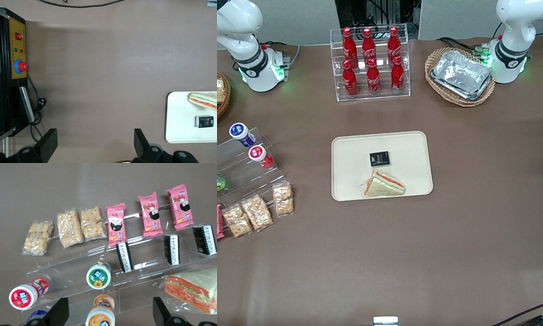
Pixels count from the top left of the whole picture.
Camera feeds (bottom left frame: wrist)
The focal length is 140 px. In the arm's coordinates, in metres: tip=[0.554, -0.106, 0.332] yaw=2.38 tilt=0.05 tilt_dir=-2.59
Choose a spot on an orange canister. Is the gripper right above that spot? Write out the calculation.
Orange canister: pixel (100, 323)
Spot straight below the gripper: (117, 257)
Error right in the picture ≈ -0.031 m
Error up in the picture ≈ -0.093 m
Picture right, in the arm's axes = (cos(yaw), sin(yaw)) = (cos(2.38), sin(2.38)) = (-0.724, 0.690)
Picture up, in the arm's axes = (-sin(yaw), cos(yaw)) = (-0.690, -0.724)
Move = error right × picture right + error up × picture up = -0.031 × (-0.724, 0.690) + (-0.093) × (-0.690, -0.724) = (0.087, 0.046) m
Goal = tip + move = (0.554, -0.106) + (0.087, 0.046) = (0.641, -0.060) m
Length of the move = √(0.087² + 0.046²) = 0.098 m
Lined up (within 0.02 m)? 0.098 ≥ 0.02, so no
